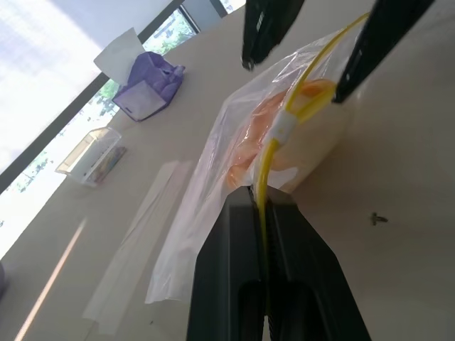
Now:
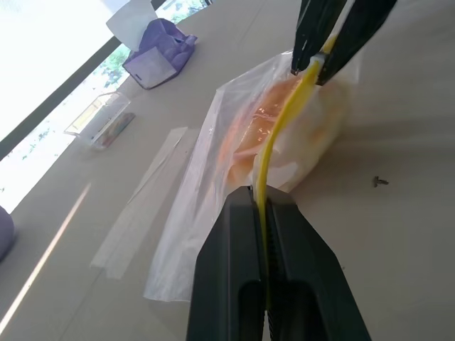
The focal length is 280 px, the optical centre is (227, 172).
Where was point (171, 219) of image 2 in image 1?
[166, 263]
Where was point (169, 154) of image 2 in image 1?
[162, 190]
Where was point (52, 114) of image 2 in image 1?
[45, 150]
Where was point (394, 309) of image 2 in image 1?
out of view
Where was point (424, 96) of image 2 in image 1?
[415, 123]
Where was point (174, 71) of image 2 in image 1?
[164, 102]
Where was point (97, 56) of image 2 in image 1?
[88, 90]
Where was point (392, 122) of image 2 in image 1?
[385, 152]
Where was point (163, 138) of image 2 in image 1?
[155, 172]
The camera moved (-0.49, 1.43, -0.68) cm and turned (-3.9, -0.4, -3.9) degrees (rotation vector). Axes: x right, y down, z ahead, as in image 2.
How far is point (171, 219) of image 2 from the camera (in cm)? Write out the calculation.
Match in image 1: (166, 263)
Lens distortion: small
Without the rotation = (166, 263) rotated by (3.9, 0.4, 3.9) degrees = (164, 238)
Parallax in y = 238 - 219 = 19 px
Pixels from centre = 238 - 172 = 66 px
Depth = (focal length × move down - pixels from centre × move ahead) / parallax = (280 × 1.43 - 66 × (-0.68)) / 19 = (400.4 - (-44.88)) / 19 = 445.28 / 19 = 23.4 cm
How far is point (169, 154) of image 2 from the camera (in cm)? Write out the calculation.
Match in image 1: (162, 190)
Lens distortion: small
Without the rotation = (162, 190) rotated by (3.9, 0.4, 3.9) degrees = (164, 167)
Parallax in y = 167 - 154 = 13 px
Pixels from centre = 167 - 172 = -5 px
Depth = (focal length × move down - pixels from centre × move ahead) / parallax = (280 × 1.43 - (-5) × (-0.68)) / 13 = (400.4 - 3.4) / 13 = 397 / 13 = 30.5 cm
